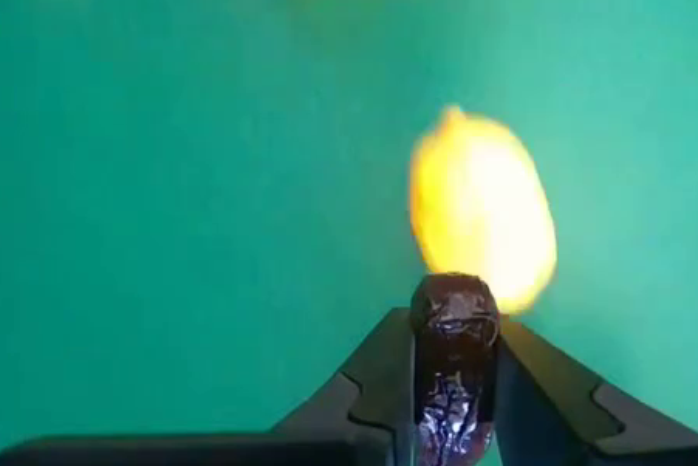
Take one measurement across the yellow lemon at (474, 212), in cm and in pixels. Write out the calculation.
Real span ~ 4.7 cm
Opposite edges: (415, 235), (542, 188)
Span in the image = sqrt((542 - 415)**2 + (235 - 188)**2) = 135 px
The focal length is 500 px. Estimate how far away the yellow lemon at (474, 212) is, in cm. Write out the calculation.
Distance from the camera = focal length * real span / span in the image = 500 * 4.7 / 135 = 17.4 cm
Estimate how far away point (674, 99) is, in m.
0.200
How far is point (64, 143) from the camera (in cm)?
23.6
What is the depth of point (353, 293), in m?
0.211
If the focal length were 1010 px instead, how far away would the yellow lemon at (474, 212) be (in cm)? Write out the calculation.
Distance from the camera = focal length * real span / span in the image = 1010 * 4.7 / 135 = 35.2 cm
